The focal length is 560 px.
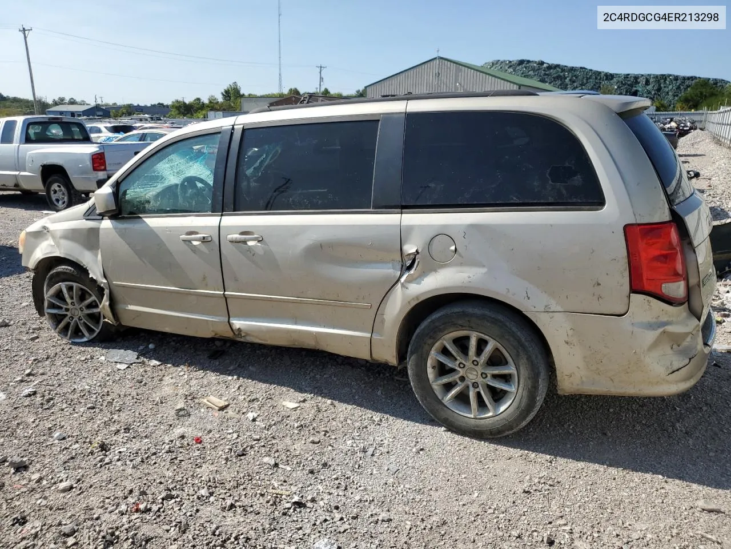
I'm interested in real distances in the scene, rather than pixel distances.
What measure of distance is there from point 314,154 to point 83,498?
2373mm

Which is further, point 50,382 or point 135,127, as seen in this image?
point 135,127

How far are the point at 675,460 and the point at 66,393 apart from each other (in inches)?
155

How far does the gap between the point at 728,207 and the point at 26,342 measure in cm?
1156

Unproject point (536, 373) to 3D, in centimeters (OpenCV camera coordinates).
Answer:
(94, 54, 305)

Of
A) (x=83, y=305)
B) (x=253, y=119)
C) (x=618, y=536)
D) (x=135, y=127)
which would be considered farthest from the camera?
(x=135, y=127)

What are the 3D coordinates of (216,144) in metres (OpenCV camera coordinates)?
(-1.08, -0.94, 4.02)

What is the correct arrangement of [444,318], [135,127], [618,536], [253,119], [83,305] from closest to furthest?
1. [618,536]
2. [444,318]
3. [253,119]
4. [83,305]
5. [135,127]

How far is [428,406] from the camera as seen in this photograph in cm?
341

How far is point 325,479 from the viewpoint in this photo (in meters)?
3.00

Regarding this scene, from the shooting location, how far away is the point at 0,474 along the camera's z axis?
10.1 ft

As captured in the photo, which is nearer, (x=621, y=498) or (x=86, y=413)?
(x=621, y=498)

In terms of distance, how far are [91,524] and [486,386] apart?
7.11 ft

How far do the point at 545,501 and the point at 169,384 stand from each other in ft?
8.94

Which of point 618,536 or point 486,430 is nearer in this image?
point 618,536

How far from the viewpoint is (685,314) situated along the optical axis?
9.48ft

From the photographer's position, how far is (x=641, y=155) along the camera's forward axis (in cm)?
288

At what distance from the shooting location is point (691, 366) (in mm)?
2955

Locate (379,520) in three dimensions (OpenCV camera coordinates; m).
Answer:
(0.07, 1.19, 2.69)

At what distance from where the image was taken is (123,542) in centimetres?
256

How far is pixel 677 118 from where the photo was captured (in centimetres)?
5781

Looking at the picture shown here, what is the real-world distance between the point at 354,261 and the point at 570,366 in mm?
1373

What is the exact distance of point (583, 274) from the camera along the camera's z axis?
9.37 feet
